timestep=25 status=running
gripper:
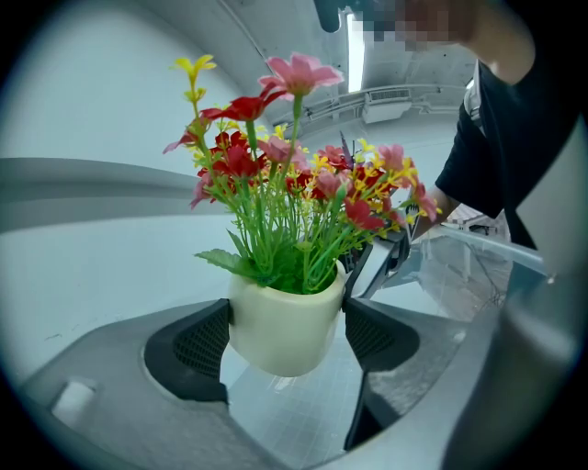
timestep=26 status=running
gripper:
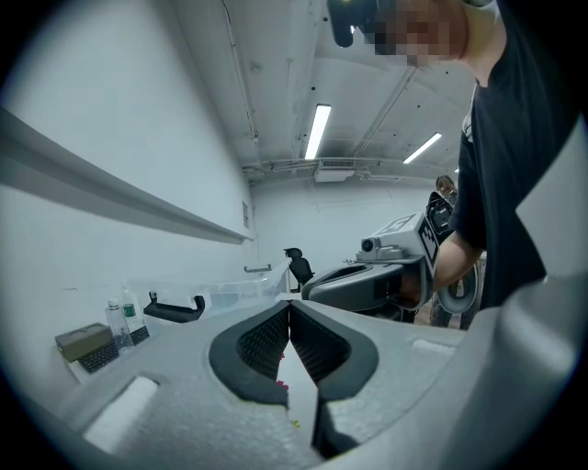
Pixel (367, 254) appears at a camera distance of 0.5 feet.
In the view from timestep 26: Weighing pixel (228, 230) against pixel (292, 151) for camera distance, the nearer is pixel (228, 230).
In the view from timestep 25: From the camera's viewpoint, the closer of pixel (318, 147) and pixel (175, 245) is pixel (175, 245).
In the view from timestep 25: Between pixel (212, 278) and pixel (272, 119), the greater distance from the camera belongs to pixel (272, 119).
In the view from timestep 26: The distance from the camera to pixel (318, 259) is 11.7 feet.
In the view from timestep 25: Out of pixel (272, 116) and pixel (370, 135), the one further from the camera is pixel (370, 135).
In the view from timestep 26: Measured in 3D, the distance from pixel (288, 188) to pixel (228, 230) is 7.7 feet.
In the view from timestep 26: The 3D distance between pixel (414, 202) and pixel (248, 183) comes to 18.3 feet.
